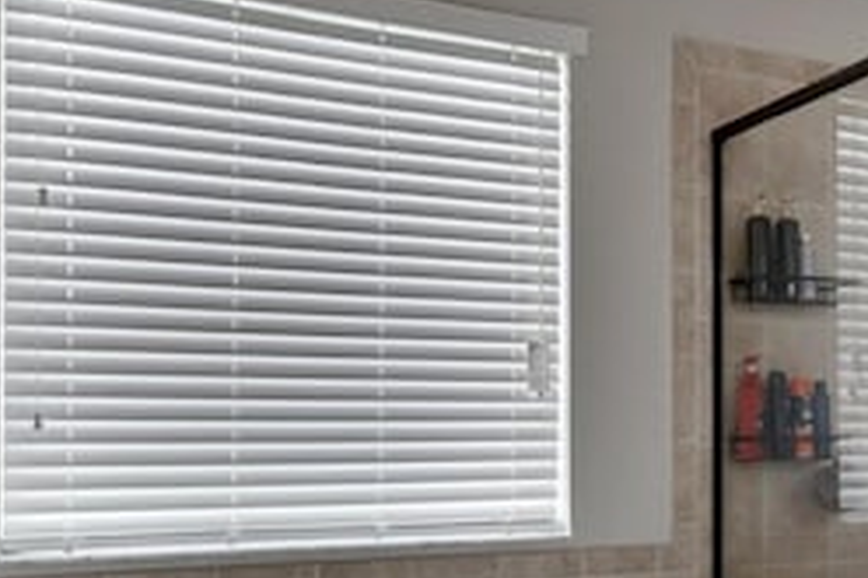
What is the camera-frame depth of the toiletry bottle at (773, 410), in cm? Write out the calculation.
Edge pixels: (776, 370), (775, 460)
Actual span parallel to the image plane ≈ 21.5 cm
Apparent span = √((776 - 775)² + (460 - 370)²) = 90 px
Focal length ≈ 980 px
Distance = focal length × actual span / apparent span = 980 × 21.5 / 90 = 234.1 cm
